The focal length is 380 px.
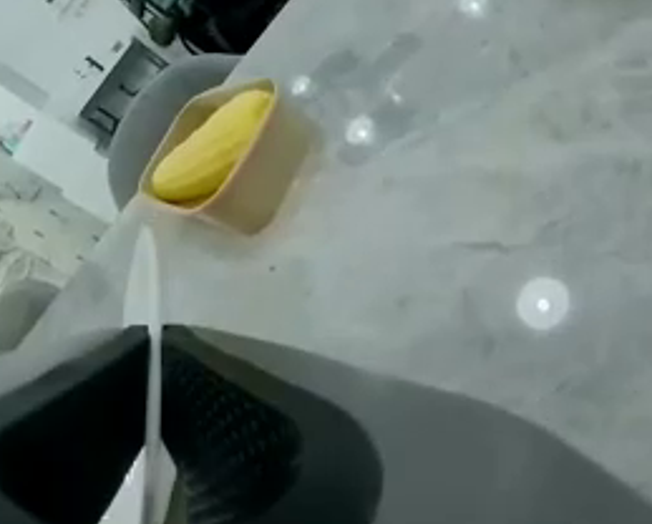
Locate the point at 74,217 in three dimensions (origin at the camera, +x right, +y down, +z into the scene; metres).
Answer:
(-2.028, -0.272, 2.672)

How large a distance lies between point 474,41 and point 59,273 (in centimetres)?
308.0

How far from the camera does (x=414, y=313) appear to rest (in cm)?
16.9

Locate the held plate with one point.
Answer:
[154, 416]

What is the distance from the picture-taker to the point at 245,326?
0.228 meters

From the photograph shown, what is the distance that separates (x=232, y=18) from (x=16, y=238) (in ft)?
8.774

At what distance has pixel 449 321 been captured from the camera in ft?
0.519

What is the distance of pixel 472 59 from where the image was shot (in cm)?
19.8

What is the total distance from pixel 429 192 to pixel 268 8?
71.14 inches

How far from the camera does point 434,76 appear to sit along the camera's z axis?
0.696 feet

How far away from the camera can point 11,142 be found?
2.100 meters

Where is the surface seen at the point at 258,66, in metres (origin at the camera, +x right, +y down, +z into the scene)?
(-0.063, -0.209, 0.378)

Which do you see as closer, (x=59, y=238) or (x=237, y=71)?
(x=237, y=71)

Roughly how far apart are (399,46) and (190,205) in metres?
0.193

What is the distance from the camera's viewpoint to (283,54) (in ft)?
1.151

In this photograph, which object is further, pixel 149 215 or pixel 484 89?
pixel 149 215

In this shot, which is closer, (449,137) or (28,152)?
(449,137)

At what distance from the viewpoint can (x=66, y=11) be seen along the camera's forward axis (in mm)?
1903
